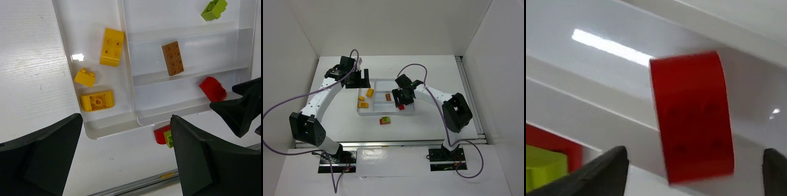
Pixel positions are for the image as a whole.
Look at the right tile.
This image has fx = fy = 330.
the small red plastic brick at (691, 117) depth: 148 mm
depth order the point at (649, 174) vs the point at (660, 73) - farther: the point at (649, 174)
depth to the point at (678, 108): 148 mm
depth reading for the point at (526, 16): 203 mm
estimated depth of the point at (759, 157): 197 mm
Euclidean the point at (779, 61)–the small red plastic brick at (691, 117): 58 mm
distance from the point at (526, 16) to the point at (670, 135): 115 mm
